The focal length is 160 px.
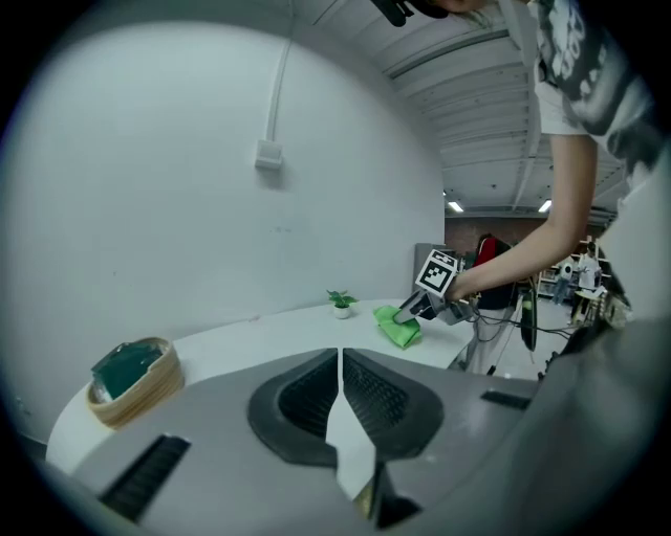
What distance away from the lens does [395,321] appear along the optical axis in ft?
1.311

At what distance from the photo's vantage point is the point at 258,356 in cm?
33.5

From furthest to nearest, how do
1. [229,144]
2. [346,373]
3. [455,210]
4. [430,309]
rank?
[455,210] → [229,144] → [430,309] → [346,373]

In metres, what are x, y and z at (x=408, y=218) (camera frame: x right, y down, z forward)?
(0.536, -0.379, 1.088)

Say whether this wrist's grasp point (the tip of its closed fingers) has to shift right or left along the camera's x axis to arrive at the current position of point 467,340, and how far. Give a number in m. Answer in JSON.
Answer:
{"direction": "right", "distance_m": 0.377}

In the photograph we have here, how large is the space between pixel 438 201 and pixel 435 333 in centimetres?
165.9

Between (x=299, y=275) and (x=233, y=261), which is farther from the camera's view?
(x=299, y=275)

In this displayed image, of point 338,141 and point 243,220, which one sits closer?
point 243,220

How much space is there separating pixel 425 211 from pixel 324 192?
1.074 metres

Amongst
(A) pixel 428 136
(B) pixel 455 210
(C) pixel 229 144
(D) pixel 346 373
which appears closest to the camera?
(D) pixel 346 373

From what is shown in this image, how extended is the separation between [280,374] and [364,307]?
61.5 cm

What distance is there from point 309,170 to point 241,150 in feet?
0.893

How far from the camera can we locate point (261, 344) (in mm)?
381

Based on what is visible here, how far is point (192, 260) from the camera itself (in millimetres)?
385

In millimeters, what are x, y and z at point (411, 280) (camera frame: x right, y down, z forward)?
(616, 91, 1223)

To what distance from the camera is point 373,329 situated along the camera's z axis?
0.478 m

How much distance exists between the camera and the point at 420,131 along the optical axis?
118.1 cm

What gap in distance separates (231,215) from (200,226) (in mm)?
102

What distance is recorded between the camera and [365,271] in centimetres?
85.5

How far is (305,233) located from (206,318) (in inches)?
18.63

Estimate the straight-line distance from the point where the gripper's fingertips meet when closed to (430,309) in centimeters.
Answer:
32.9

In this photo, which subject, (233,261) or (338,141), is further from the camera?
(338,141)

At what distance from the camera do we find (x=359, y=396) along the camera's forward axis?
0.081 m

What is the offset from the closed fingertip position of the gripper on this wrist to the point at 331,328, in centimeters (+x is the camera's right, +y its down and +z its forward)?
(-2.3, 13.7, 37.7)

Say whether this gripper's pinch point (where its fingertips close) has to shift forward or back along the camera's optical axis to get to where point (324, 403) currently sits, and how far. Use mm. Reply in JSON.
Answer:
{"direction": "back", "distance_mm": 31}

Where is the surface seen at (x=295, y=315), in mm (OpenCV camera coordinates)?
(-154, 175, 566)

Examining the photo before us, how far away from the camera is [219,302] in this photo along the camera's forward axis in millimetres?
446
